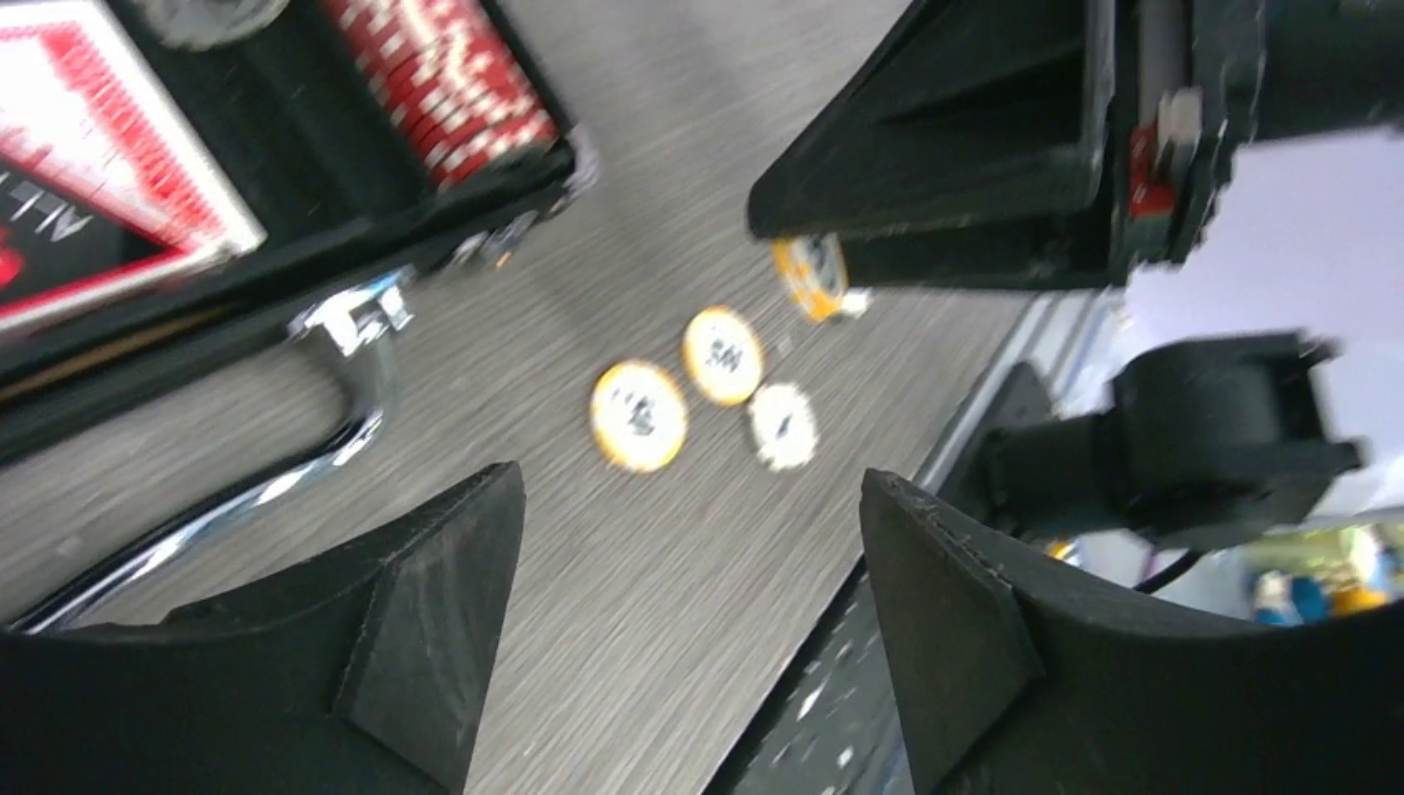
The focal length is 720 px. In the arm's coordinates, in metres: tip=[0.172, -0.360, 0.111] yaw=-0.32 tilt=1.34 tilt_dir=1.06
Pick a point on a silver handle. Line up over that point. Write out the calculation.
Silver handle: at (348, 327)
Where the gripper would land: (495, 555)
Error right in the picture ≈ -0.059 m
Error up in the picture ≈ 0.044 m
Picture right, in the arm's axes = (cos(yaw), sin(yaw)) = (cos(-0.32), sin(-0.32)) = (0.949, -0.315)
Picture up, in the arm's axes = (-sin(yaw), cos(yaw)) = (0.315, 0.949)
Move = error right × picture right + error up × picture up = -0.059 × (0.949, -0.315) + 0.044 × (0.315, 0.949) = (-0.042, 0.060) m
Goal = tip + move = (0.172, -0.360) + (-0.042, 0.060) = (0.130, -0.300) m
Length of the move = √((-0.042)² + 0.060²) = 0.073 m
Lined up before the move (within 0.02 m)? 0.073 ≥ 0.02, so no
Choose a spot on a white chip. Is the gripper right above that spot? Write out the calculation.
White chip: at (782, 414)
Where the gripper would land: (495, 555)
Error right in the picture ≈ 0.118 m
Error up in the picture ≈ 0.073 m
Picture right, in the arm's axes = (cos(yaw), sin(yaw)) = (cos(-0.32), sin(-0.32)) = (0.949, -0.315)
Picture up, in the arm's axes = (-sin(yaw), cos(yaw)) = (0.315, 0.949)
Move = error right × picture right + error up × picture up = 0.118 × (0.949, -0.315) + 0.073 × (0.315, 0.949) = (0.135, 0.032) m
Goal = tip + move = (0.172, -0.360) + (0.135, 0.032) = (0.307, -0.328) m
Length of the move = √(0.135² + 0.032²) = 0.139 m
Lined up (within 0.02 m)? 0.139 ≥ 0.02, so no
